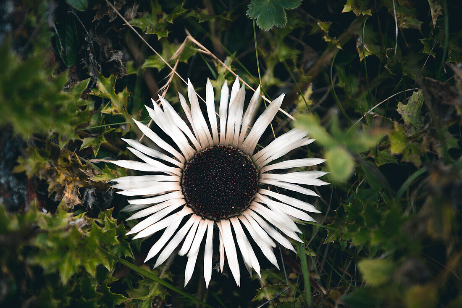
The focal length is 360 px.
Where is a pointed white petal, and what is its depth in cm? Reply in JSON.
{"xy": [146, 179], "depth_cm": 17.0}
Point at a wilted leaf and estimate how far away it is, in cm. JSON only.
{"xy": [412, 112], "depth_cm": 17.1}
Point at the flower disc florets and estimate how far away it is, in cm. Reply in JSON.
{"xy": [219, 182], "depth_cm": 17.9}
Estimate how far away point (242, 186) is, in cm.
17.9
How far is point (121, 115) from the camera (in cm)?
18.0
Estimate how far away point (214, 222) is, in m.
0.183
